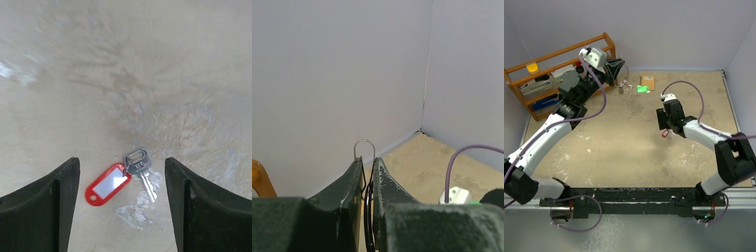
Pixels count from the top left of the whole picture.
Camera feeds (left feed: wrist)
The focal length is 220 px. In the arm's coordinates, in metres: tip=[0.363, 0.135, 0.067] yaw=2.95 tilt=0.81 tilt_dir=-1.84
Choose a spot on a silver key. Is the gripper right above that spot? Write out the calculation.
Silver key: pixel (142, 170)
Going straight down, the gripper lands at: (118, 151)
Offset right in the image ≈ 0.022 m
Offset up in the image ≈ -0.017 m
Image right, in the arm's axes = (cos(yaw), sin(yaw)) = (cos(2.95), sin(2.95)) = (-0.982, 0.190)
Image up, in the arm's axes = (-sin(yaw), cos(yaw)) = (-0.190, -0.982)
Move = offset right * image right + offset up * image up = 0.022 * (-0.982, 0.190) + (-0.017) * (-0.190, -0.982) = (-0.018, 0.021) m
Target = tip + move = (0.363, 0.135) + (-0.018, 0.021) = (0.345, 0.156) m
Distance to move = sqrt((-0.018)^2 + 0.021^2) = 0.028 m
Lined up (within 0.02 m)? 0.028 >= 0.02, so no
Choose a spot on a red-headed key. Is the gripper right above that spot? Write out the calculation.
Red-headed key: pixel (109, 185)
Going straight down, the gripper lands at: (118, 151)
Offset right in the image ≈ -0.008 m
Offset up in the image ≈ -0.030 m
Image right, in the arm's axes = (cos(yaw), sin(yaw)) = (cos(2.95), sin(2.95)) = (-0.982, 0.190)
Image up, in the arm's axes = (-sin(yaw), cos(yaw)) = (-0.190, -0.982)
Move = offset right * image right + offset up * image up = -0.008 * (-0.982, 0.190) + (-0.030) * (-0.190, -0.982) = (0.014, 0.028) m
Target = tip + move = (0.363, 0.135) + (0.014, 0.028) = (0.377, 0.163) m
Distance to move = sqrt(0.014^2 + 0.028^2) = 0.031 m
Lined up (within 0.02 m)? 0.031 >= 0.02, so no
